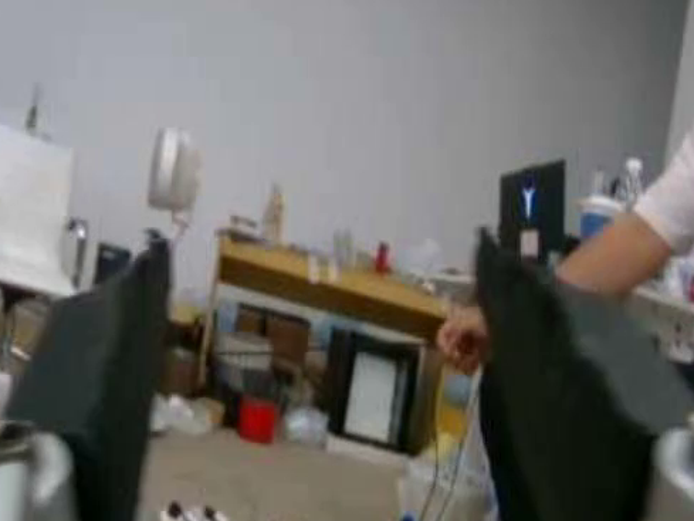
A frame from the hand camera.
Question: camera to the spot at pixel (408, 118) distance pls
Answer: In camera coordinates, the spot at pixel (408, 118) has a depth of 513 centimetres.

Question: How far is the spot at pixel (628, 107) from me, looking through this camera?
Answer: The estimated depth of the spot at pixel (628, 107) from the camera is 554 centimetres.

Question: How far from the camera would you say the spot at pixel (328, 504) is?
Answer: Along the camera's viewing axis, the spot at pixel (328, 504) is 268 centimetres out.

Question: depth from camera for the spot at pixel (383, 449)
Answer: The spot at pixel (383, 449) appears at a camera distance of 382 centimetres.

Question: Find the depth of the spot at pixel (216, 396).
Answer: From the viewpoint of this photo, the spot at pixel (216, 396) is 371 centimetres away.

